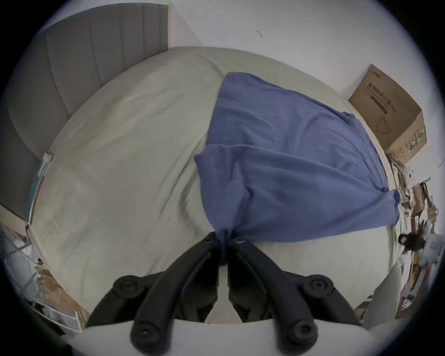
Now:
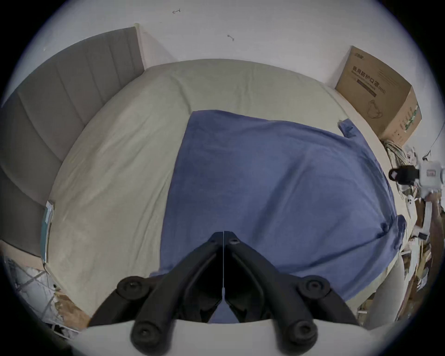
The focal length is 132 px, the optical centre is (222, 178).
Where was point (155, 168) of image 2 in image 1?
[192, 118]
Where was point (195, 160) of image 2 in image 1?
[238, 118]
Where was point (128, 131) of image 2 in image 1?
[158, 88]
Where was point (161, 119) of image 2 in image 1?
[196, 82]
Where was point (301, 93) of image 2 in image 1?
[321, 93]
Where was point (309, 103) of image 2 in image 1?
[328, 103]
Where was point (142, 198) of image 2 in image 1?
[176, 142]
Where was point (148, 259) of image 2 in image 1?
[175, 213]
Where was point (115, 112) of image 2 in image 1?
[141, 74]
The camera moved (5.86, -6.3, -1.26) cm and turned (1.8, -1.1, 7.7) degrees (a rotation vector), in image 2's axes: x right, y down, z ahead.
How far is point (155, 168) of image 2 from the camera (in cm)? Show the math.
Same point in image 1: (192, 118)
Lens distortion: too large to triangulate
Estimated depth ~ 20.1 cm
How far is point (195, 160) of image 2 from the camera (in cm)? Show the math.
Same point in image 1: (238, 118)
Lens distortion: too large to triangulate
Estimated depth ~ 20.8 cm
